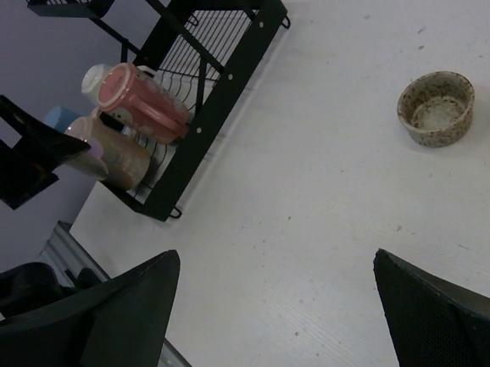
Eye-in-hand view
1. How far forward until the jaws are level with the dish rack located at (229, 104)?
About 0.370 m along the axis.
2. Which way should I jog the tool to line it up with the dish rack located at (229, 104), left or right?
Confirmed: left.
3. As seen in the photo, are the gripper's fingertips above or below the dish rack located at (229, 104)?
In the photo, the gripper's fingertips are below the dish rack located at (229, 104).
